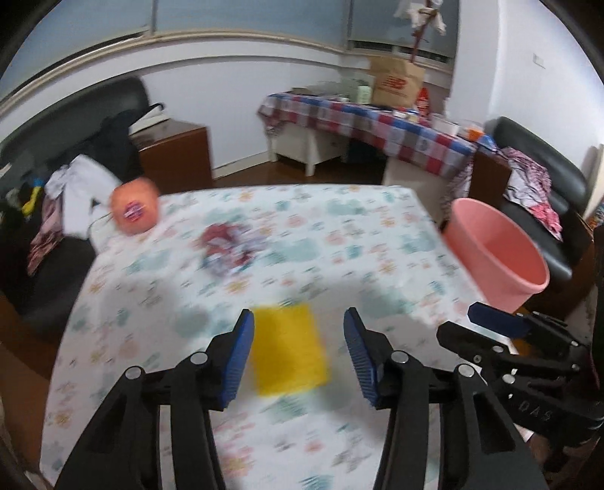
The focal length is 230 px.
I'd like the distance from the camera to the desk at (378, 234). Give it in inches. Format: JSON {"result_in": 12.2}
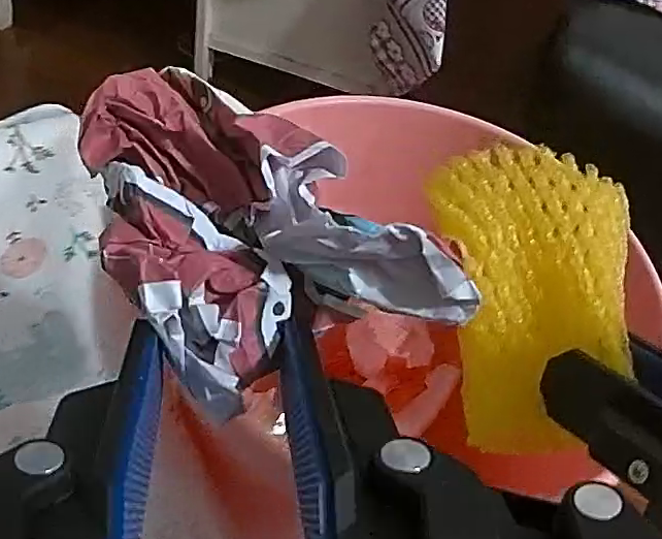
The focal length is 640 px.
I'd like the distance from the camera to the spot at (476, 249). Give it in inches. Format: JSON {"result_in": 6.4}
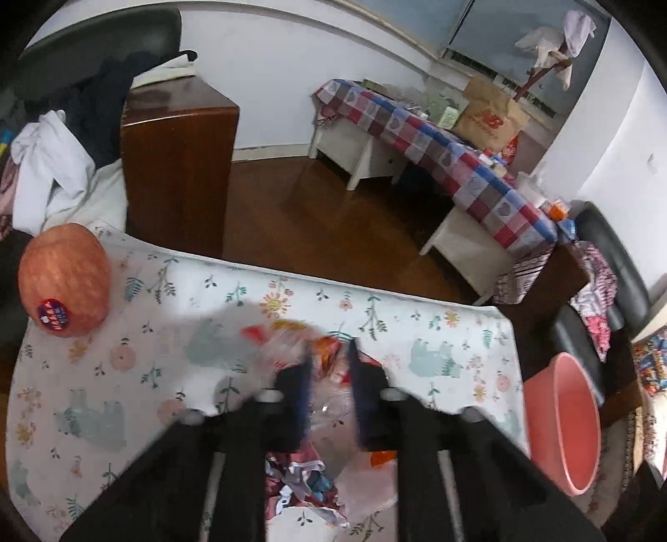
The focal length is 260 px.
I'd like the distance from the camera to the spot at (409, 217). Give it in inches. Format: JSON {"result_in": 54.2}
